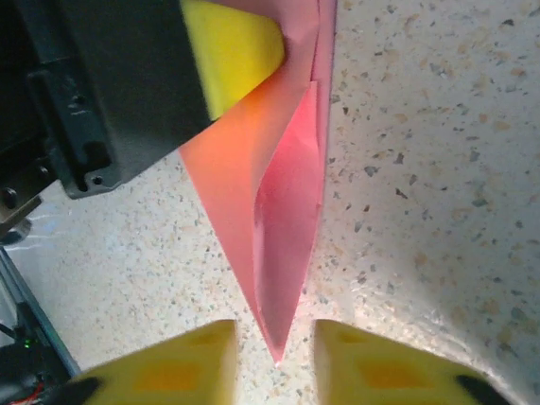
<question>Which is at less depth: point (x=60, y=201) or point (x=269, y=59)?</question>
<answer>Point (x=269, y=59)</answer>
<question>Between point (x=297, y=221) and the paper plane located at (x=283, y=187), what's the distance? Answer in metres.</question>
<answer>0.014 metres</answer>
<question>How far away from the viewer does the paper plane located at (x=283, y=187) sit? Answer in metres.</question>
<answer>0.138 metres</answer>
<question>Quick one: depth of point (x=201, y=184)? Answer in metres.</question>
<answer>0.173 metres</answer>
